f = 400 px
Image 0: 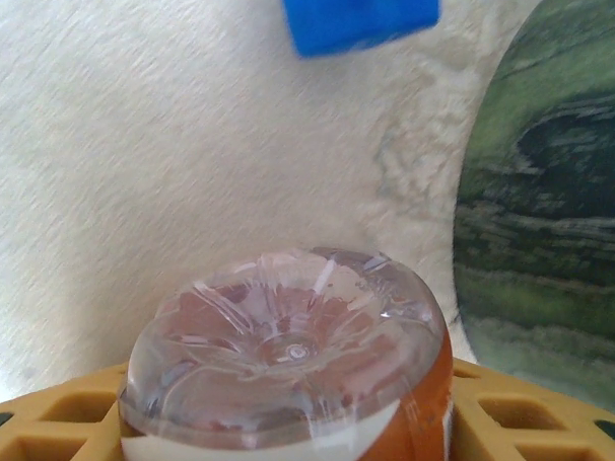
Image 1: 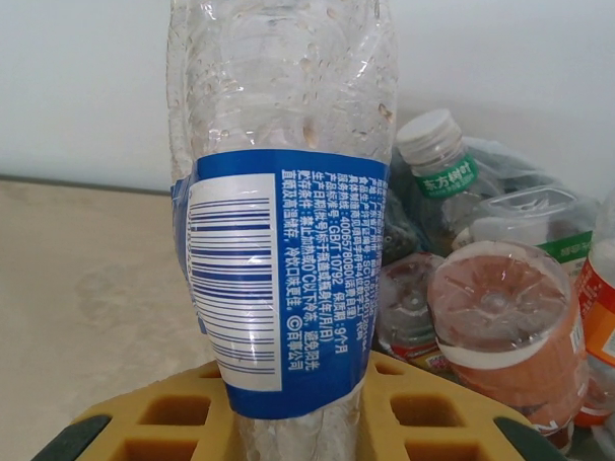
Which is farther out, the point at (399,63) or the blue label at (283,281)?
The point at (399,63).
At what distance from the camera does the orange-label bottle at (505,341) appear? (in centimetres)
Roughly 14.8 centimetres.
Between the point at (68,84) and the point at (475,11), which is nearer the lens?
The point at (475,11).
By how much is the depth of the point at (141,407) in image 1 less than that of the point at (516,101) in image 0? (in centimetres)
5.0 centimetres.
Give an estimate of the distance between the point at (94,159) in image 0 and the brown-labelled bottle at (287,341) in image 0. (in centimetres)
Roughly 5.3 centimetres.
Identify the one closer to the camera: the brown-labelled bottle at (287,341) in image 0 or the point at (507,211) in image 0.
The brown-labelled bottle at (287,341) in image 0.
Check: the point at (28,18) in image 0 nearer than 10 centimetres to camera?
Yep.
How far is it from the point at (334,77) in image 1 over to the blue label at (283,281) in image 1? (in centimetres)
Roughly 3.6 centimetres.
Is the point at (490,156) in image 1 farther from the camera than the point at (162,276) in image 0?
Yep.
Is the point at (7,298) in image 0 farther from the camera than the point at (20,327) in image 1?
Nope.
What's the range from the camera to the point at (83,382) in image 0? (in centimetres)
Roughly 7.4 centimetres.
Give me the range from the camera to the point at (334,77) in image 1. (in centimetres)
Roughly 6.8 centimetres.
